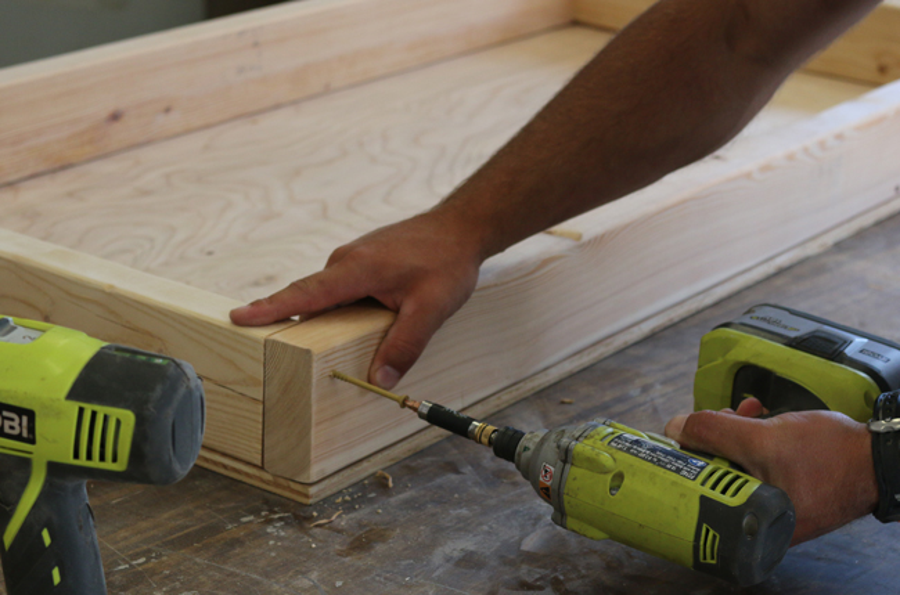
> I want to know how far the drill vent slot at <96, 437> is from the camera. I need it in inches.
33.0 inches, roughly.
